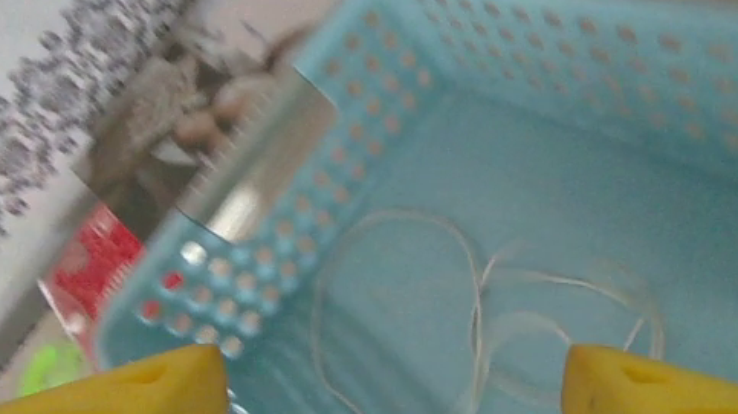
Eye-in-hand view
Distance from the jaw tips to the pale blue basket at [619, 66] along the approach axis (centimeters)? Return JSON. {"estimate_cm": 13.7}
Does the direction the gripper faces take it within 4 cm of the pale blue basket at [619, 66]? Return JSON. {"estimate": false}
